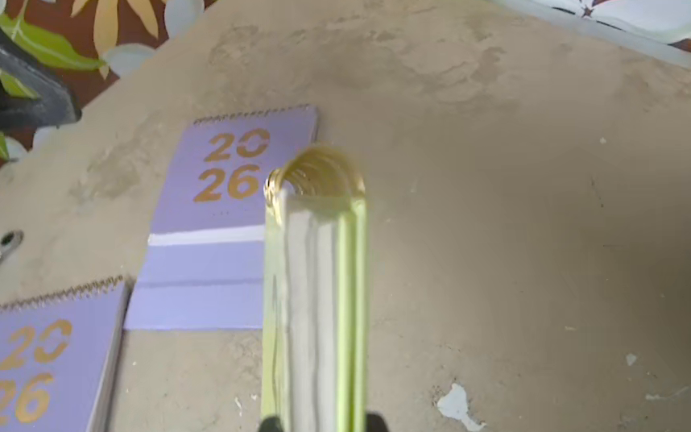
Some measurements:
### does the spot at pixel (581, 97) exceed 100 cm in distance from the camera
no

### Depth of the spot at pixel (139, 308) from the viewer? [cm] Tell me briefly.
About 48.3 cm from the camera.

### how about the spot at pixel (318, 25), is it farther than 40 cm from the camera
yes

